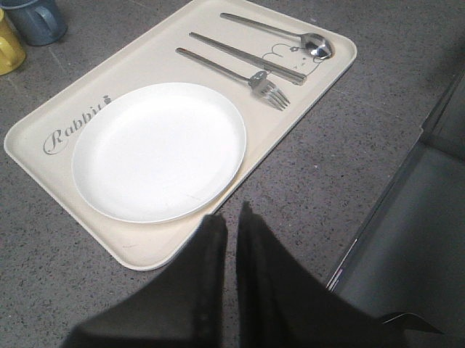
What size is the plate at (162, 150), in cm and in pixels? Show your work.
Physical size ≈ 18.1 cm
Edges: (73, 152), (244, 152)
Size in the image = 244 - 73 = 171 px
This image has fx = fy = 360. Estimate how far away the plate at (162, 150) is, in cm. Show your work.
Depth = focal length · physical size / size in the image = 360 · 18.1 / 171 = 38.1 cm
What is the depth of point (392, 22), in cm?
48.9
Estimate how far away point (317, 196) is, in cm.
34.5
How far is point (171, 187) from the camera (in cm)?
36.2
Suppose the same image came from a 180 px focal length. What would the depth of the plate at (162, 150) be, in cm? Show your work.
Depth = focal length · physical size / size in the image = 180 · 18.1 / 171 = 19.1 cm
